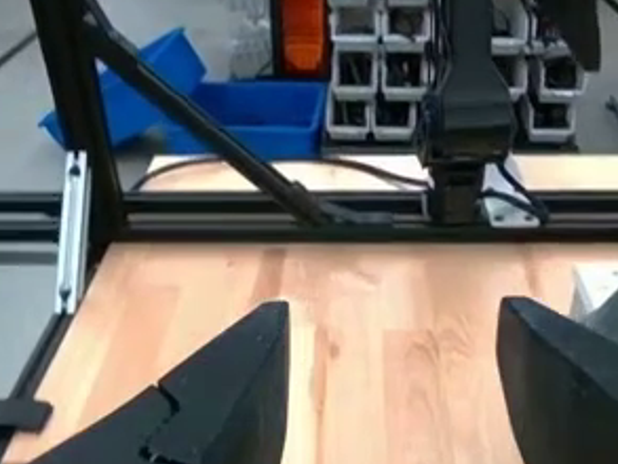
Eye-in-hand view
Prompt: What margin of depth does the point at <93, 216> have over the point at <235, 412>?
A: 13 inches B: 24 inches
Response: B

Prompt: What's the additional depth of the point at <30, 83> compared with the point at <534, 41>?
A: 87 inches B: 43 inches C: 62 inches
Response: B

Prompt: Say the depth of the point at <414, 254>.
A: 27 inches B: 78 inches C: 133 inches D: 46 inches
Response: A

